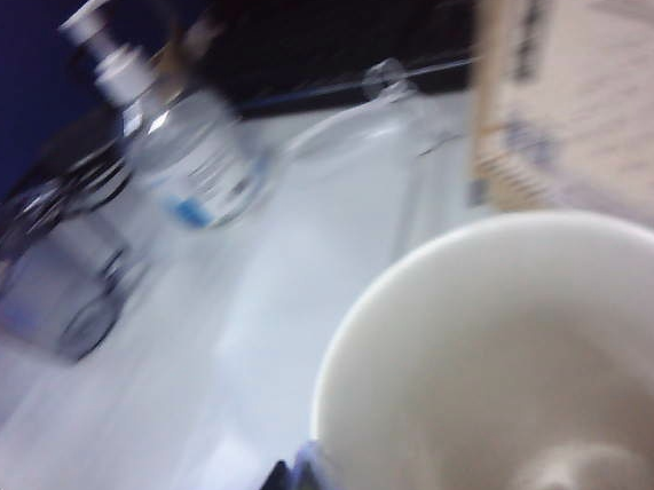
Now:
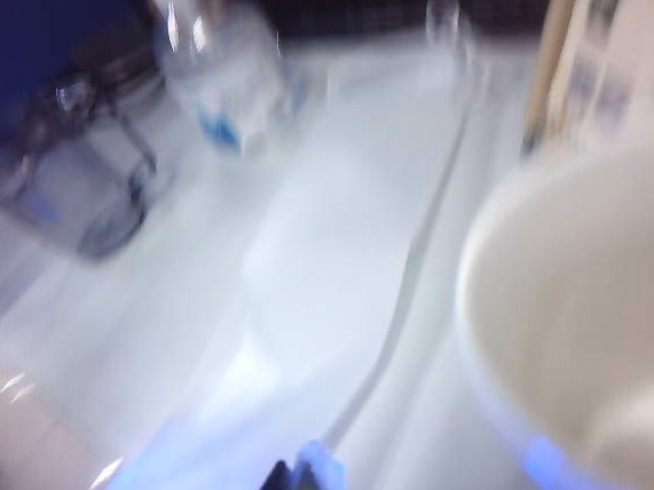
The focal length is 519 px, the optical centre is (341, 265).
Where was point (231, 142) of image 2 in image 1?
[201, 223]
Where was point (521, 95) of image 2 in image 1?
[472, 143]
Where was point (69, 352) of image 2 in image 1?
[54, 460]
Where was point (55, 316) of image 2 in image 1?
[38, 424]
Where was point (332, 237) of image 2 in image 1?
[308, 304]
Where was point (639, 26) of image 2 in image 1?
[564, 68]
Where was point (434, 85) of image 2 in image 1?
[389, 143]
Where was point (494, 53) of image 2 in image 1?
[440, 106]
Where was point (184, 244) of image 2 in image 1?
[163, 331]
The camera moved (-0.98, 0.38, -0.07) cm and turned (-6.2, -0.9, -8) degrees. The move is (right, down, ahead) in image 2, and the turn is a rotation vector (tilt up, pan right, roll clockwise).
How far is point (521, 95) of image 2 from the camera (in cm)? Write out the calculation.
In image 1: (472, 143)
Lens distortion: small
Corrected for the turn = (472, 143) rotated by (6.2, 0.9, 8) degrees = (505, 102)
Shift in x = 505 − 521 = -16 px
Pixels from centre = 505 − 341 = 164 px
Depth = (focal length × move right − pixels from centre × move ahead) ÷ shift = (519 × (-0.98) − 164 × (-0.07)) ÷ (-16) = (-508.62 − (-11.48)) ÷ (-16) = -497.14 ÷ (-16) = 31.1 cm
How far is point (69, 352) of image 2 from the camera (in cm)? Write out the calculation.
In image 1: (54, 460)
Lens distortion: small
Corrected for the turn = (54, 460) rotated by (6.2, 0.9, 8) degrees = (53, 358)
Shift in x = 53 − 69 = -16 px
Pixels from centre = 53 − 341 = -288 px
Depth = (focal length × move right − pixels from centre × move ahead) ÷ shift = (519 × (-0.98) − (-288) × (-0.07)) ÷ (-16) = (-508.62 − 20.16) ÷ (-16) = -528.78 ÷ (-16) = 33.0 cm
